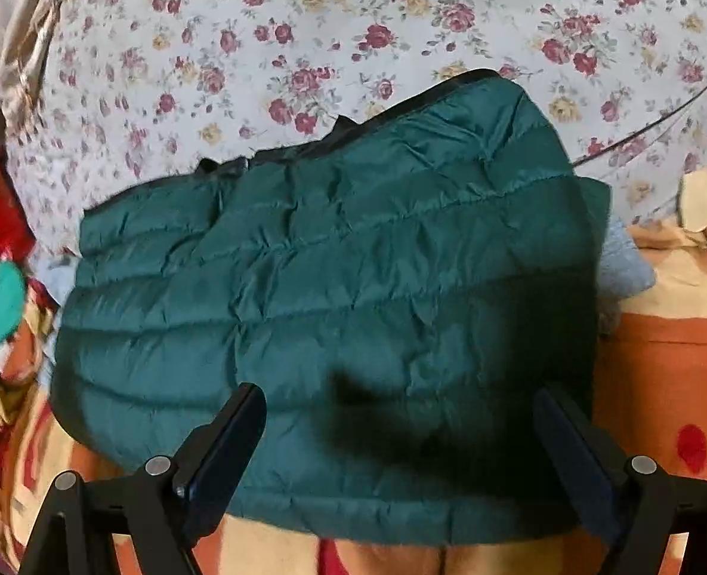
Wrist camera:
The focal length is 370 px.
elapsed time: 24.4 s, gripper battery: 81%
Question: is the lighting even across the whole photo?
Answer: no, there are dark shadows over the lower part, mostly towards the right.

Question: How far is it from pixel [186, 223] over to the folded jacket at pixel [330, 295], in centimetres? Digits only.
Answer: 14.5

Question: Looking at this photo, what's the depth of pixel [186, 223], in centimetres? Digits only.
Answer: 25.3

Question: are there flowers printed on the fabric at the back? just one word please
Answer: yes

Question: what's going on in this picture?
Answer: a green quilted, puffy item is lying on a colourful patterned cloth in front of a flowery fabric, with two dark gripper arms reaching in from the bottom.

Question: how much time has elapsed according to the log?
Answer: the log says 24.4 s have elapsed.

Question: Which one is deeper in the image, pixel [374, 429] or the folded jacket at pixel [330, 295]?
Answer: folded jacket at pixel [330, 295]

